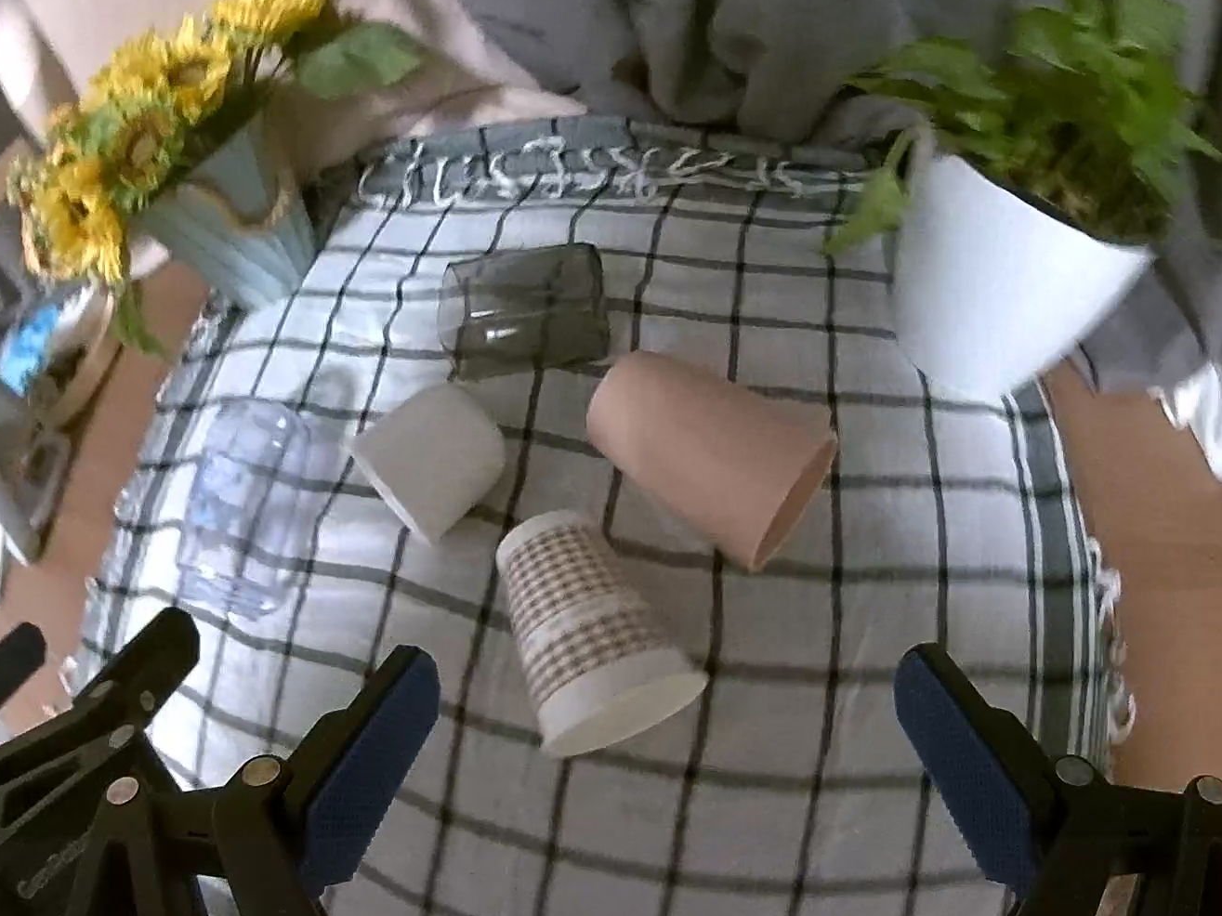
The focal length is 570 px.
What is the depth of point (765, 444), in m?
0.236
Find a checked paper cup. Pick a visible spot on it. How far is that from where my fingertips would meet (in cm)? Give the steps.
Where the fingertips would meet: at (670, 644), depth ~ 12.9 cm
Checked paper cup: at (594, 639), depth ~ 20.8 cm
Ahead = object depth - fingertip depth = 20.8 - 12.9 = 7.9 cm
Right of the fingertips ~ -2.8 cm
Down from the fingertips ~ 2.1 cm
Distance = sqrt(ahead**2 + right**2 + down**2) = sqrt(7.9**2 + (-2.8)**2 + 2.1**2) = 8.6 cm
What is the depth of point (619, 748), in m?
0.247
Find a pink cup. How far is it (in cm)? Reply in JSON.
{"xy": [715, 453], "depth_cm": 24.3}
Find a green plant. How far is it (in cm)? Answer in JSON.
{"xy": [1076, 104], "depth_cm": 16.2}
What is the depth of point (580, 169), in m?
0.398
